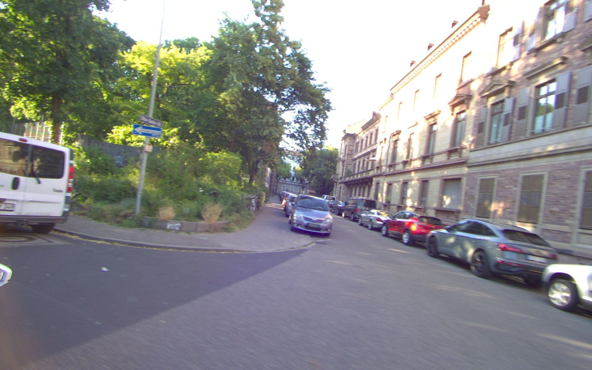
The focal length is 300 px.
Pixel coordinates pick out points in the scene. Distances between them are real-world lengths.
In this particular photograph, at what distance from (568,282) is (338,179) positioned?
49941mm

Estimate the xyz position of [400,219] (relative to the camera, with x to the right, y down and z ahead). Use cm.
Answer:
(519, 127, 1529)

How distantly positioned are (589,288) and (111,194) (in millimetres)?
12866

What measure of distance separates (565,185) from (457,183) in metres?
7.17

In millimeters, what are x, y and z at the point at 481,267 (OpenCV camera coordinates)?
(5408, 2109, 8943)

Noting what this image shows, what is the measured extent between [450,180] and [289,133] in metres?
12.0

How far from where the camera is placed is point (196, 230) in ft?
29.6

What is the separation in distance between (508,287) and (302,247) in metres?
5.67

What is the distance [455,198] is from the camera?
19.0m

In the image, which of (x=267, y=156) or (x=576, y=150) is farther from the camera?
(x=267, y=156)

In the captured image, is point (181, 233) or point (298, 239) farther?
point (298, 239)

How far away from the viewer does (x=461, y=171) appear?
1834 cm

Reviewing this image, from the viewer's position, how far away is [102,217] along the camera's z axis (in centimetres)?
899

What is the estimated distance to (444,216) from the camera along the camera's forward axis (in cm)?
1968

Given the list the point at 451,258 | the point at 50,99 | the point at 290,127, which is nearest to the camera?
the point at 451,258

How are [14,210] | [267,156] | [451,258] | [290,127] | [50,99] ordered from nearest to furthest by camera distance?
1. [14,210]
2. [451,258]
3. [50,99]
4. [267,156]
5. [290,127]

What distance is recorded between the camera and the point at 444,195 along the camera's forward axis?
20.2 metres

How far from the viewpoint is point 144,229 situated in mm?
8665

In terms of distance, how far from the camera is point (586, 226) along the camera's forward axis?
10764 millimetres

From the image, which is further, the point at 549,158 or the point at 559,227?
the point at 549,158

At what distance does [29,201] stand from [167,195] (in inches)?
162

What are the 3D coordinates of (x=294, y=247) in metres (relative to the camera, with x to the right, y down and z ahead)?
(-0.07, 1.61, 9.47)

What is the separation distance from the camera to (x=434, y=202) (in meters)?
21.0
